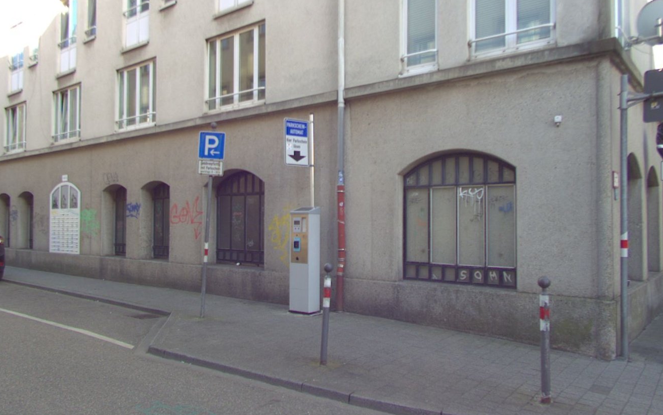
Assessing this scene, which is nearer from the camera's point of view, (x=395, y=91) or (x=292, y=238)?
(x=395, y=91)

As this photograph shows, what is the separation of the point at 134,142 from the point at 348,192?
20.4ft

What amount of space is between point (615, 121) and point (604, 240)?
137 cm

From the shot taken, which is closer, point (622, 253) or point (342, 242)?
point (622, 253)

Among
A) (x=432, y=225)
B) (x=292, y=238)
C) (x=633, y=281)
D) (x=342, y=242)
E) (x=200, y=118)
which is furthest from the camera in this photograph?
(x=200, y=118)

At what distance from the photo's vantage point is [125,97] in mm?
12098

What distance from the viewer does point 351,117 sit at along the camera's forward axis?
831cm

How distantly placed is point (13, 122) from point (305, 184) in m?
13.0

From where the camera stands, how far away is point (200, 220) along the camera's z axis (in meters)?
10.3

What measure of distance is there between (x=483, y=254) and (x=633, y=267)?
175 centimetres

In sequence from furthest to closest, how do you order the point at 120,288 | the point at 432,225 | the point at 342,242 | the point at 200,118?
the point at 120,288, the point at 200,118, the point at 342,242, the point at 432,225

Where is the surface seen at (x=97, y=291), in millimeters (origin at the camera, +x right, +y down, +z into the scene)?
(-5234, 1823, 10845)

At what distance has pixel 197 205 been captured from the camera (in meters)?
10.4

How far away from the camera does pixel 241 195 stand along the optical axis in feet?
33.7

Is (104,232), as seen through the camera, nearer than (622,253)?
No

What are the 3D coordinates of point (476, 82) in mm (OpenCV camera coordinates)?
(1973, -1665, 7173)

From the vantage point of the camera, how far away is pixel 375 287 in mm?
7915

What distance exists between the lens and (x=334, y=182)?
841 centimetres

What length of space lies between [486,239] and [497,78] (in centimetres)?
214

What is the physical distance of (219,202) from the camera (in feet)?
34.9

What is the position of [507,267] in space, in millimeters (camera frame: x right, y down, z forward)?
(2366, 794, 7119)

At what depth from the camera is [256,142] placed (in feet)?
31.0

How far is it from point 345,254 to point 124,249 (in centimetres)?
725
